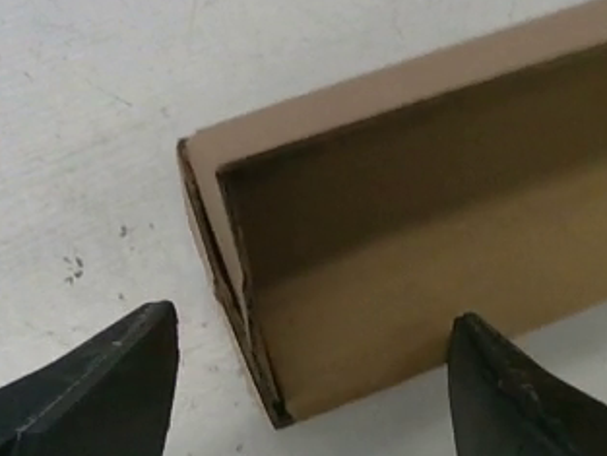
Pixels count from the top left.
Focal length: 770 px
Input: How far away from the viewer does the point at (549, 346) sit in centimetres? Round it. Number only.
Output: 33
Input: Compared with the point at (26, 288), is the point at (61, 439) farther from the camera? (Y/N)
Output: N
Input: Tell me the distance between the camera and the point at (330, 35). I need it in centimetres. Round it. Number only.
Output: 36
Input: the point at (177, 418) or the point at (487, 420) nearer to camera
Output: point at (487, 420)
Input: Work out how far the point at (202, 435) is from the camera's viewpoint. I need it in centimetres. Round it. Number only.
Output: 31
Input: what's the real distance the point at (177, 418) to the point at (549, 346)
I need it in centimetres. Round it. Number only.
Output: 16
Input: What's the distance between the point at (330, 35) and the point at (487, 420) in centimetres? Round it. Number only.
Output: 28
